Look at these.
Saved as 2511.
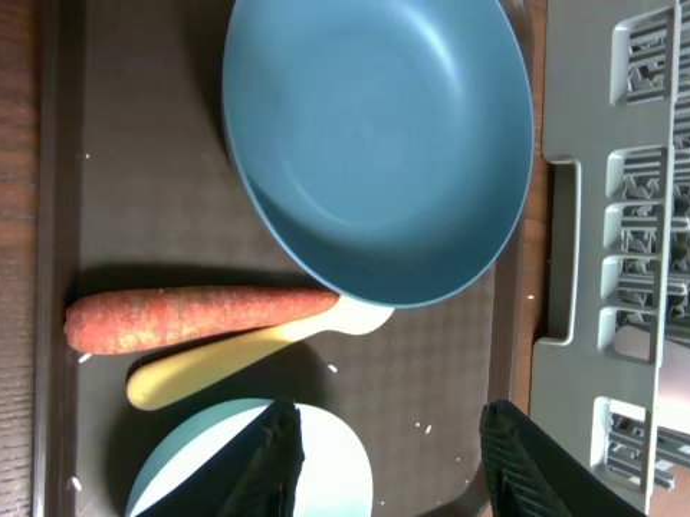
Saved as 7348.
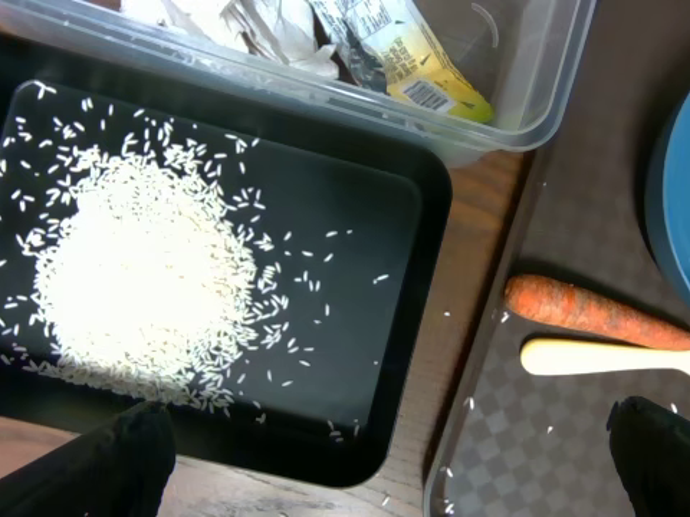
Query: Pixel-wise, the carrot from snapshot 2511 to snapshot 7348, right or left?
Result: right
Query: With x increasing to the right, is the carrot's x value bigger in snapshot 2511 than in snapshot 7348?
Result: no
